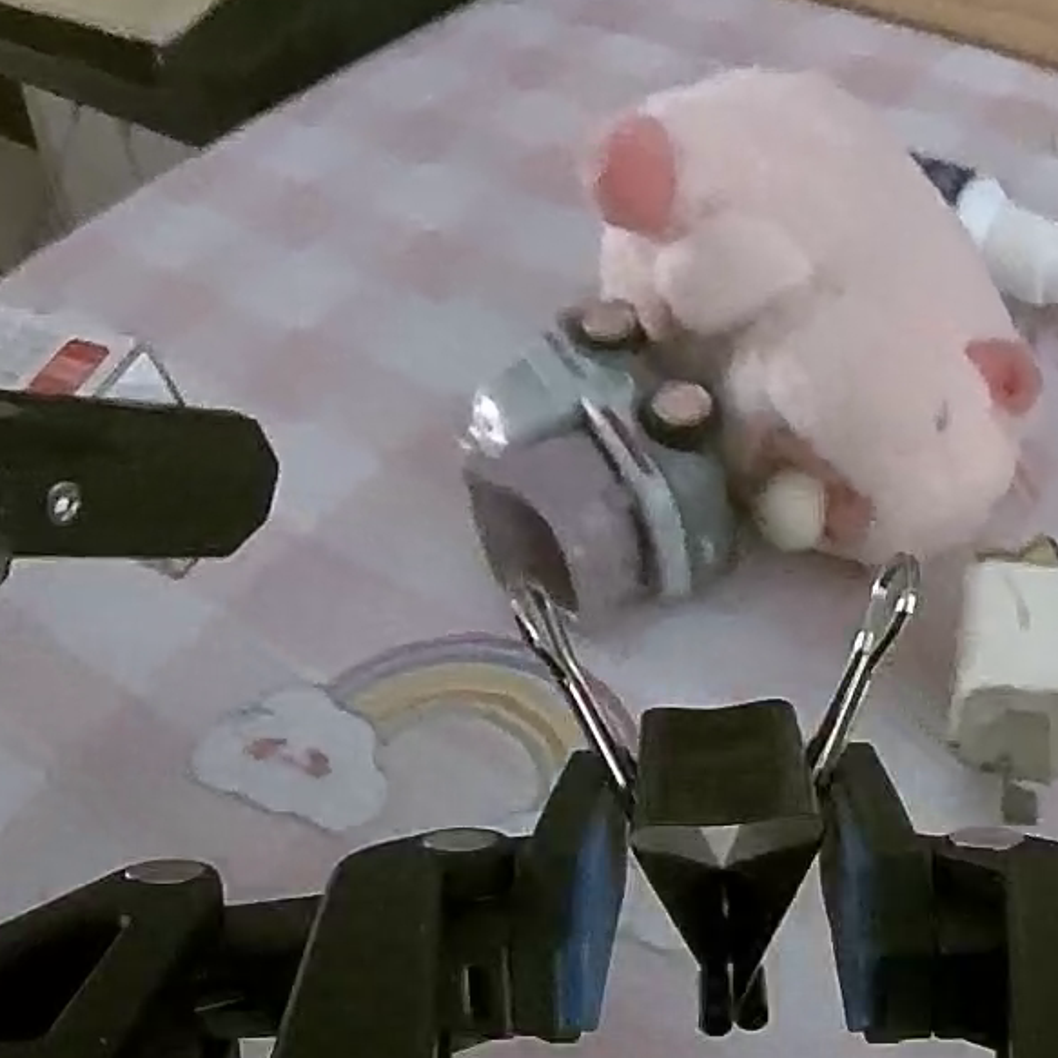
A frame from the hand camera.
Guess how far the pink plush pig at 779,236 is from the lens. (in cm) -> approx. 25.3 cm
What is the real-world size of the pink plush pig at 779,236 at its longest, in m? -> approx. 0.104 m
